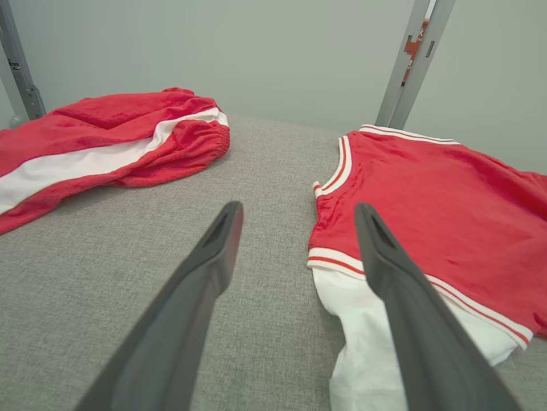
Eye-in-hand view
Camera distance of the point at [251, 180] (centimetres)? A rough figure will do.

29 centimetres

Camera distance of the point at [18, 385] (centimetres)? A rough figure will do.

15 centimetres

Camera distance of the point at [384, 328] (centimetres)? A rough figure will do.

15 centimetres

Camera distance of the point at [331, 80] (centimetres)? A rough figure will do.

67 centimetres

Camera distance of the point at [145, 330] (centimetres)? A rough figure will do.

6 centimetres

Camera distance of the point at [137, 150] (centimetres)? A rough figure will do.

28 centimetres

